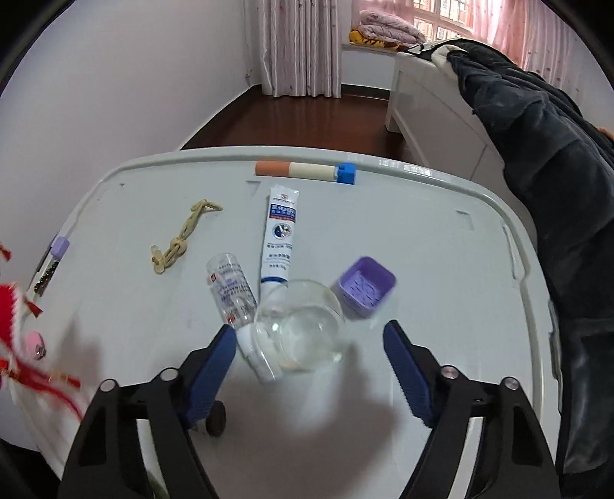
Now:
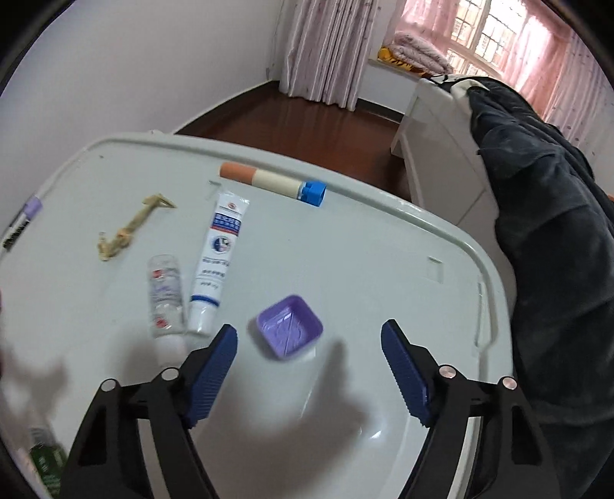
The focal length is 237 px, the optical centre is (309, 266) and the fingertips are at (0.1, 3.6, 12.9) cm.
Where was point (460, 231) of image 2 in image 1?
[475, 185]
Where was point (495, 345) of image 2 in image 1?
[530, 275]
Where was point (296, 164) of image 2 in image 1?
[322, 152]
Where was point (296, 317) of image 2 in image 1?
[366, 278]
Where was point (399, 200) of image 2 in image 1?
[418, 167]
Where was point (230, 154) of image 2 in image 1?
[257, 155]
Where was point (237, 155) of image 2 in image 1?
[263, 154]
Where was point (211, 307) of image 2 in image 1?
[282, 286]
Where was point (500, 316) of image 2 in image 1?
[528, 250]
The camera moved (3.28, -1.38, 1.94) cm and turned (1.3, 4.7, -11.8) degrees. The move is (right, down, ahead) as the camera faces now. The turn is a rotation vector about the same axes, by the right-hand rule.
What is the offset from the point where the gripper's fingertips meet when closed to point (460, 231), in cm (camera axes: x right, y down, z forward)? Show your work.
Match in image 1: (475, 185)
Lens distortion: too large to triangulate
Estimated depth ≈ 23.0 cm
Right of the camera ≈ 17.4 cm
Down from the camera ≈ -4.0 cm
From the fingertips = (right, down, depth) − fingertips = (17.4, -4.0, 23.0) − (0.1, 3.6, 12.9) = (17.3, -7.6, 10.1) cm
Between the fingers? no
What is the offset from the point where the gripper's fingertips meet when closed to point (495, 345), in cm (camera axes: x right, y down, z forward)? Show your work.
Match in image 1: (530, 275)
Lens distortion: too large to triangulate
Estimated depth ≈ 15.8 cm
Right of the camera ≈ 17.1 cm
Down from the camera ≈ 7.3 cm
From the fingertips = (right, down, depth) − fingertips = (17.1, 7.3, 15.8) − (0.1, 3.6, 12.9) = (17.0, 3.7, 2.9) cm
Between the fingers? no
